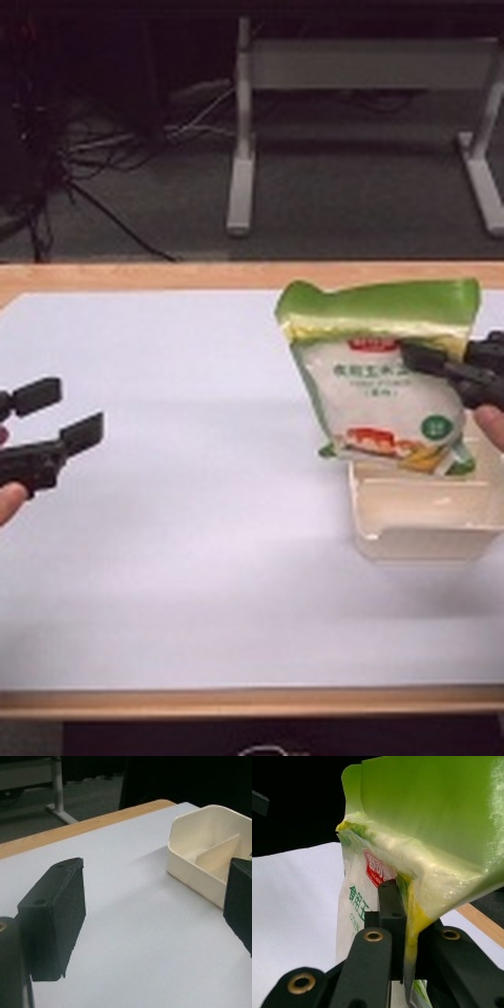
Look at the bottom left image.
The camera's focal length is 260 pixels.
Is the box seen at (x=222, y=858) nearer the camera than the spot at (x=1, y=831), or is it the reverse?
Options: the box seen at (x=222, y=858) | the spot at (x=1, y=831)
the box seen at (x=222, y=858)
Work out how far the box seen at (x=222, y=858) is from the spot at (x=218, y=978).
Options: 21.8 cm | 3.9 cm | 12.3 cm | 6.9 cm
21.8 cm
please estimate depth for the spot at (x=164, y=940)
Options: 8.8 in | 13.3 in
13.3 in
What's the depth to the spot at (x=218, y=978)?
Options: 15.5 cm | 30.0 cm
30.0 cm
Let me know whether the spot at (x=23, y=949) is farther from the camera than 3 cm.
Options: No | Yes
Yes
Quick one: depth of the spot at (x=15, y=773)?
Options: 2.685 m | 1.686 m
1.686 m
